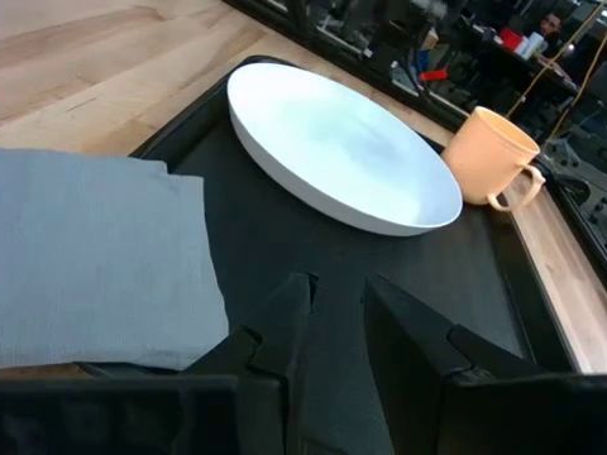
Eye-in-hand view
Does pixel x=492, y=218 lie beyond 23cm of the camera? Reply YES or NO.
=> YES
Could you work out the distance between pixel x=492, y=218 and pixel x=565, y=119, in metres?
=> That's roughly 3.677m.
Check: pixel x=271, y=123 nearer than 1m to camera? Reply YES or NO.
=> YES
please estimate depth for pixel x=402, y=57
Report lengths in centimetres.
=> 65.7cm, roughly.
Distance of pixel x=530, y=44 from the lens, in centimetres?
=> I'd estimate 329.3cm.
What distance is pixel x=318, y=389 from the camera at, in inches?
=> It's 8.5in away.
